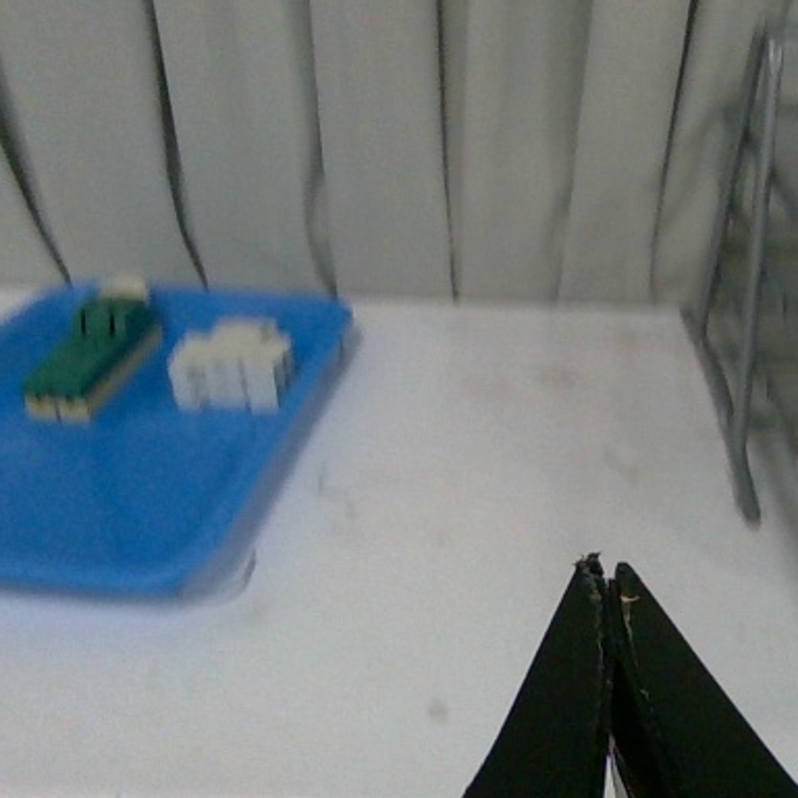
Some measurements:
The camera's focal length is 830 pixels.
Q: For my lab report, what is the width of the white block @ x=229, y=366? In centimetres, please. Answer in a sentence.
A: The true width of the white block @ x=229, y=366 is 8.3 centimetres.
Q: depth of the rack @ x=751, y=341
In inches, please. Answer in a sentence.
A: From where the picture was taken, the rack @ x=751, y=341 is about 20.3 inches away.
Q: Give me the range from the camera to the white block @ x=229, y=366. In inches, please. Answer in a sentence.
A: Relative to the camera, the white block @ x=229, y=366 sits at a depth of 21.9 inches.
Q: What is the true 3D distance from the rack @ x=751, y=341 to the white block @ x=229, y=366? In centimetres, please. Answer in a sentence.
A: As the crow flies, the rack @ x=751, y=341 to the white block @ x=229, y=366 is 34.1 centimetres.
